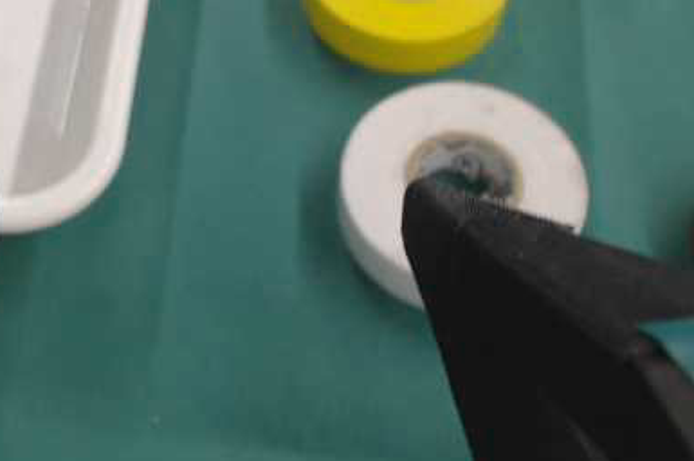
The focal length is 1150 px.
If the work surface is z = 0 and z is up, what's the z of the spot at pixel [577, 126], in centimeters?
Its height is 0.0 centimetres.
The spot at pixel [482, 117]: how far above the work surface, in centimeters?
It's 1.9 centimetres up.
